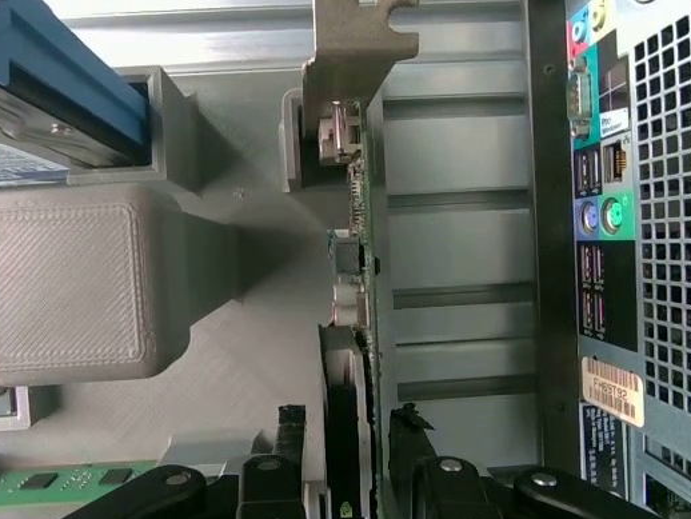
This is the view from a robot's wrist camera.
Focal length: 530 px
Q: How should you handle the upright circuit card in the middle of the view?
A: Hold it by its edges or bracket and avoid pressing on the small components.
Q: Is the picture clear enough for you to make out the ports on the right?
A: Yes, the scene is bright enough and the ports are reasonably sharp.
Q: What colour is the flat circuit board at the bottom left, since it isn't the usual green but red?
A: Green
Q: How much distance separates the camera from the surface at <339, 424>? Answer in cm. Use a full sentence.
A: The estimated depth of the surface at <339, 424> from the camera is 14.0 cm.
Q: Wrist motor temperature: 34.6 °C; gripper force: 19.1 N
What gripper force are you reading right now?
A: The gripper force reads 19.1 N.
Q: Answer this for the image: the point near <355, 323> closer to the camera than the surface at <427, 86>?
A: Yes
